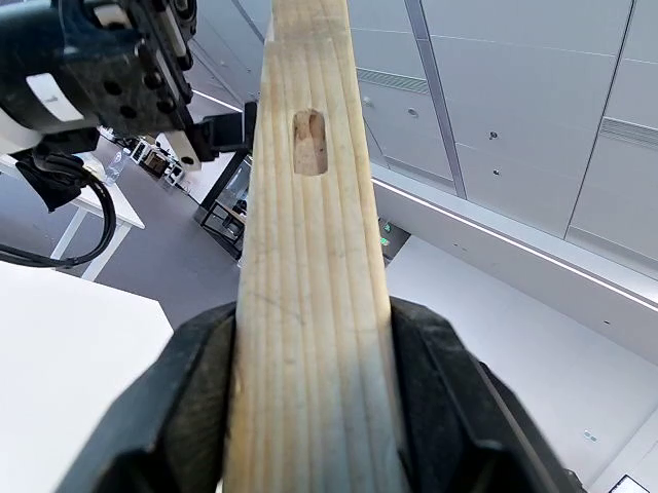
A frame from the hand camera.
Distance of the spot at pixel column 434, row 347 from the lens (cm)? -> About 6.6 cm from the camera.
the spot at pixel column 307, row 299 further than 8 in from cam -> No.
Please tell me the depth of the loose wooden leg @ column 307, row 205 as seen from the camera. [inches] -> Close to 3.9 in.
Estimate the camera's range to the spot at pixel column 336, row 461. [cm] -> The depth is 6.9 cm.
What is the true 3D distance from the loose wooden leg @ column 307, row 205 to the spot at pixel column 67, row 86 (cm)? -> That's roughly 11.3 cm.
